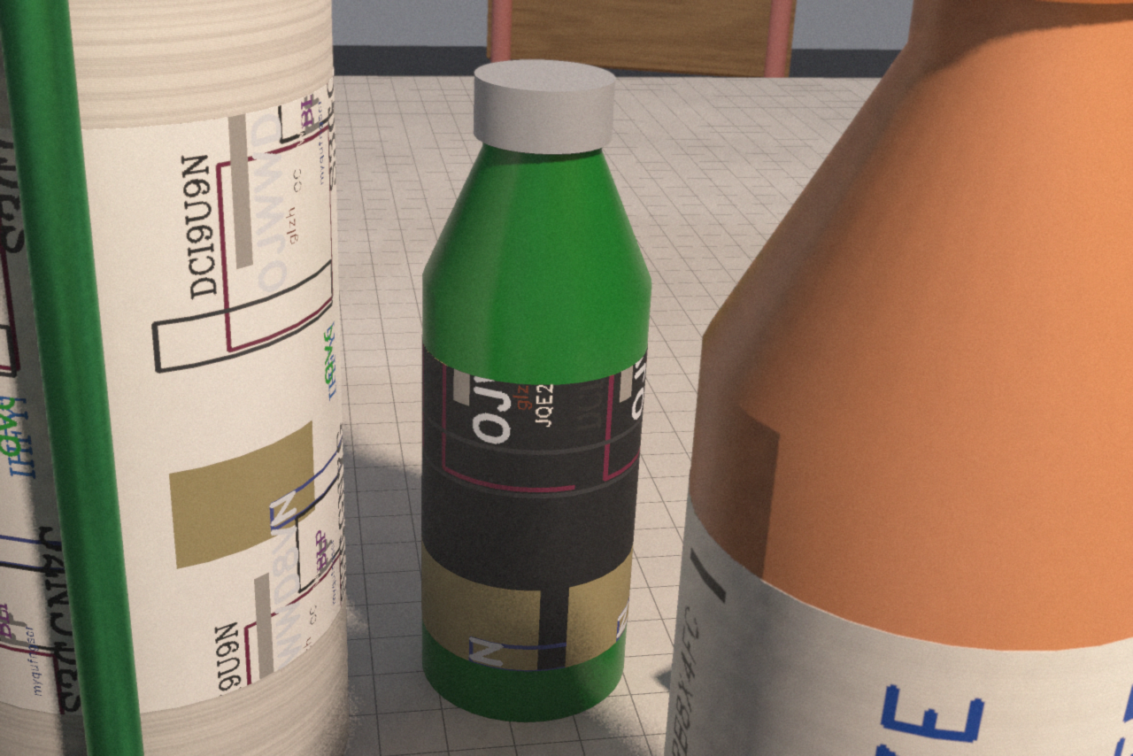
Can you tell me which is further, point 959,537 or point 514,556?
point 514,556

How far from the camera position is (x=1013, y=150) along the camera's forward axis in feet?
0.512

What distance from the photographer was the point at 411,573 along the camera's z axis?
0.397 metres

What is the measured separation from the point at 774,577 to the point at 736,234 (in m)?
0.521

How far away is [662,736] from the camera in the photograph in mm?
337

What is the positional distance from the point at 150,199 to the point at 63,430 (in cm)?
4.1

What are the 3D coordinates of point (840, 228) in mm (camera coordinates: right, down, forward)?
(32, -18, 166)

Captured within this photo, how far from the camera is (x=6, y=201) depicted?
0.230m

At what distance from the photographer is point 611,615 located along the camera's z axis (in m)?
0.339

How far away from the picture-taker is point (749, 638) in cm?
17.8

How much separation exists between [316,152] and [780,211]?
0.485 meters

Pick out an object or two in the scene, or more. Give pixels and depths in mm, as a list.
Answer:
- bottle (532, 405): 304 mm

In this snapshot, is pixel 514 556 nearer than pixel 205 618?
No

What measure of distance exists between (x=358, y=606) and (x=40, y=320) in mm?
171

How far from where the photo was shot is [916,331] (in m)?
0.158

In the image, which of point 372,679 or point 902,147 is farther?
point 372,679

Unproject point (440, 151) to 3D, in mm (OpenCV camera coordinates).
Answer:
(-70, -126, 790)

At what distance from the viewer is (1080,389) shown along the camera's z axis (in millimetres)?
155
